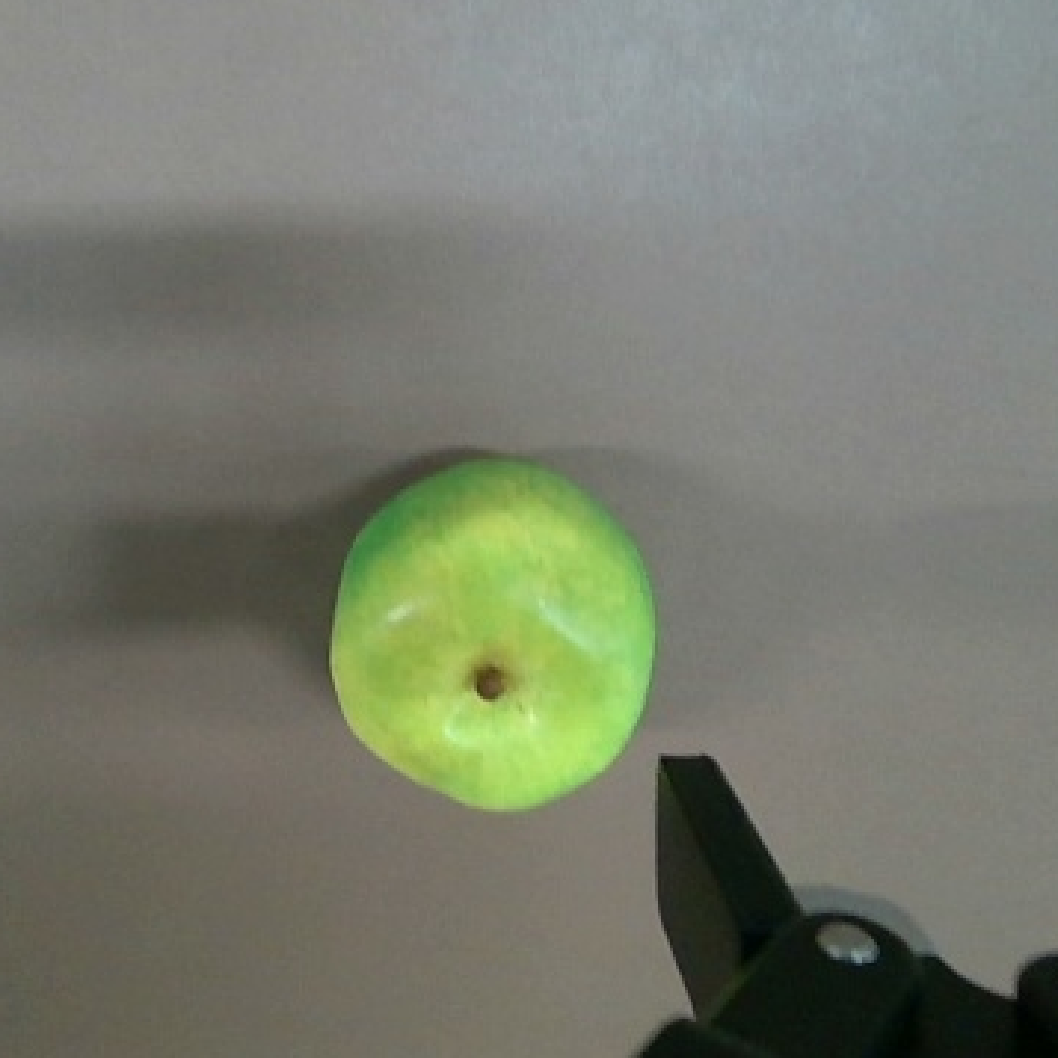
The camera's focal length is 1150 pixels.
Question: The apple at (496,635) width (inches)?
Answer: I'd put it at 2.9 in.

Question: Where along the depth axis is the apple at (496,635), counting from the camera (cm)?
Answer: 25.1 cm or so.

